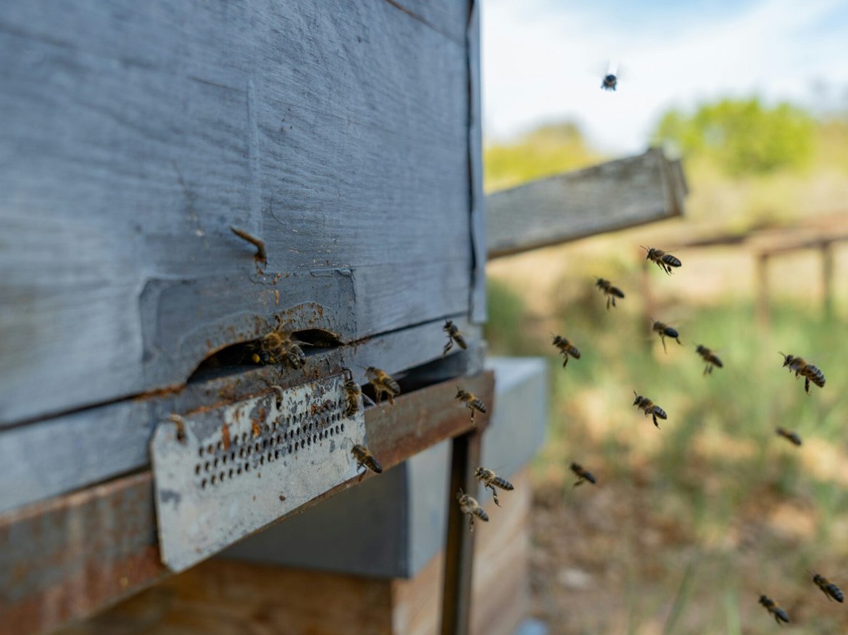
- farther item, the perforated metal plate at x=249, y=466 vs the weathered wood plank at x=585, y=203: the weathered wood plank
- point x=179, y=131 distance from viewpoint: 494 millimetres
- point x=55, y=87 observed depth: 448 millimetres
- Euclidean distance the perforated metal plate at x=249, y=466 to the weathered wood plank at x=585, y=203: 534 millimetres
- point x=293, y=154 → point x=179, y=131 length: 83 millimetres
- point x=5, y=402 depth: 436 millimetres
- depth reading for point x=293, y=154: 559 millimetres
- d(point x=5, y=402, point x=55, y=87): 137 millimetres
